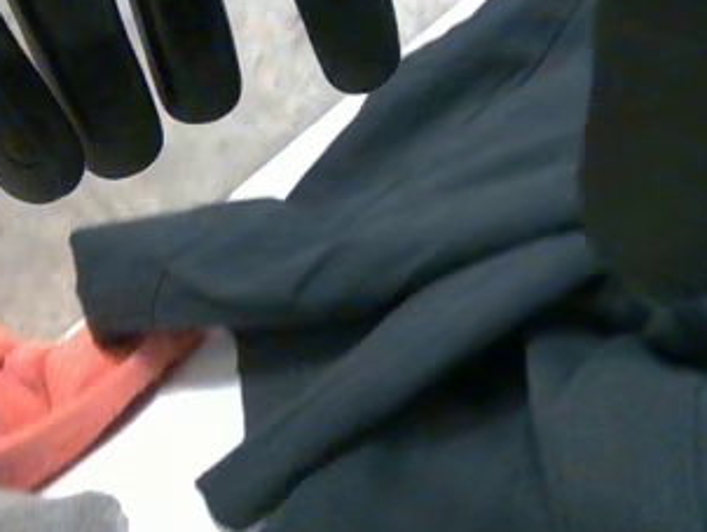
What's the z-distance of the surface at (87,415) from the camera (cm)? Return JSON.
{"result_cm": 45.3}
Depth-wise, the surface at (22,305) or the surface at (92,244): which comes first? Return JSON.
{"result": "surface at (92,244)"}
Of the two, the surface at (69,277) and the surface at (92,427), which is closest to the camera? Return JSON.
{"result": "surface at (92,427)"}
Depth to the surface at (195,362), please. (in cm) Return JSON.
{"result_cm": 47.2}
